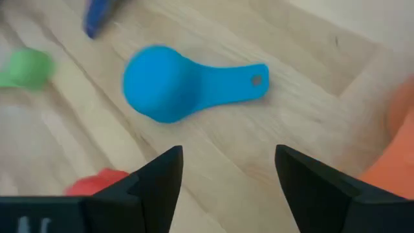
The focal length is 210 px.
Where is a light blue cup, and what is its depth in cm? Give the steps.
Position in the image: (187, 87)
Edge pixels: (123, 77), (251, 100)
Span in the image = sqrt((251 - 123)^2 + (100 - 77)^2) = 130 px
Real span ≈ 11.6 cm
Distance = focal length * real span / span in the image = 210 * 11.6 / 130 = 18.7 cm
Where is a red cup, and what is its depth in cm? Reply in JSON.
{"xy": [97, 181], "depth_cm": 18.9}
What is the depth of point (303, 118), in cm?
16.4
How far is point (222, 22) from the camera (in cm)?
20.3
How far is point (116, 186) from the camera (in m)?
0.064
